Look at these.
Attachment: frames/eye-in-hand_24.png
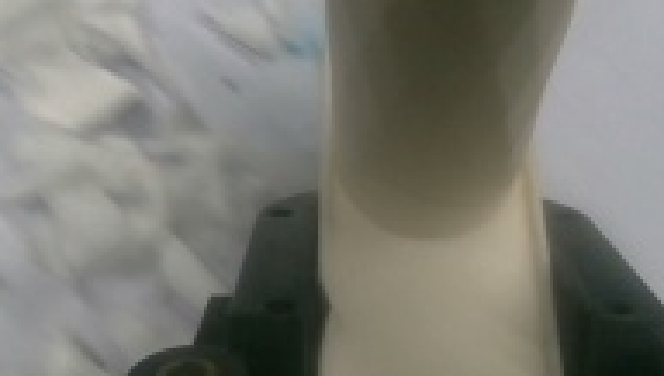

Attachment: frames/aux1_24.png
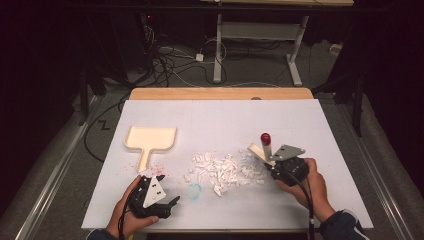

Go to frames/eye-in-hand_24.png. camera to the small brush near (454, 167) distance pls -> The small brush near (454, 167) sits about 0.090 m away.
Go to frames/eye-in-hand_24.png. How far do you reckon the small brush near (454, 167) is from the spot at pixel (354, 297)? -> Just about 0.020 m.
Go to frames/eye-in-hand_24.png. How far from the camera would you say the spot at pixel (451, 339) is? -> 0.084 m, roughly.
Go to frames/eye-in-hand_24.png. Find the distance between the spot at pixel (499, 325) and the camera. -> The depth is 0.085 m.
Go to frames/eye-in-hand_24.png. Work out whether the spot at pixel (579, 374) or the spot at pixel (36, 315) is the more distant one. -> Farther: the spot at pixel (36, 315)
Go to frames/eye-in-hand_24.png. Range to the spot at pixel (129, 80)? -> Maybe 0.176 m.
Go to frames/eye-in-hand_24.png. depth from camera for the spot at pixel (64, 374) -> 0.145 m or so.
